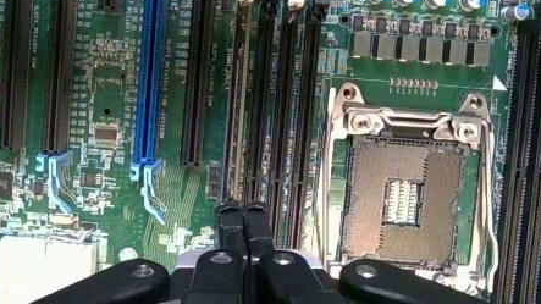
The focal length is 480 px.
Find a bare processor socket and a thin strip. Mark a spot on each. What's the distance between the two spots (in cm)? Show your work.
Bare processor socket: at (408, 195), depth: about 21.3 cm
Thin strip: at (239, 73), depth: about 21.2 cm
Difference in the image plane: about 9.3 cm
Depth difference = 21.3 - 21.2 = 0.1 cm
Total distance = sqrt(difference in the image plane^2 + depth difference^2) = sqrt(9.3^2 + 0.1^2) = 9.3 cm
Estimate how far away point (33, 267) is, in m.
0.216
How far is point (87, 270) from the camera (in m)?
0.216
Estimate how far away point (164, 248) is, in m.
0.219
